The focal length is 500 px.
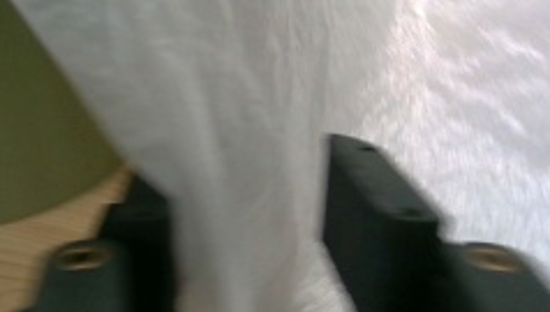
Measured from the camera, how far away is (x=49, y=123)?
167mm

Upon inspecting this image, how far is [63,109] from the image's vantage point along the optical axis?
16.9 centimetres

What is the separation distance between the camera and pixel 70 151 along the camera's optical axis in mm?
181

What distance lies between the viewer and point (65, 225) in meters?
0.188

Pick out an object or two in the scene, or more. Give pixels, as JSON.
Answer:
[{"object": "bag", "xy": [474, 42]}]

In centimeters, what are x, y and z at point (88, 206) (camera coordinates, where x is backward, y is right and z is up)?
(-19.6, -7.5, -2.1)

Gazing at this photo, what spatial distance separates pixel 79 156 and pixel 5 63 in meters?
0.051

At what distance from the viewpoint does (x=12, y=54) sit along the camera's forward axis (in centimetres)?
14.5

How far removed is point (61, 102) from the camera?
0.166 metres

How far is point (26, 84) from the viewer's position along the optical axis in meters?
0.153

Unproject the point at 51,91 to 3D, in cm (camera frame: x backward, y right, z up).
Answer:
(-16.1, -7.5, 2.2)

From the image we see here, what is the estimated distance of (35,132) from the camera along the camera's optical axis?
6.54 inches
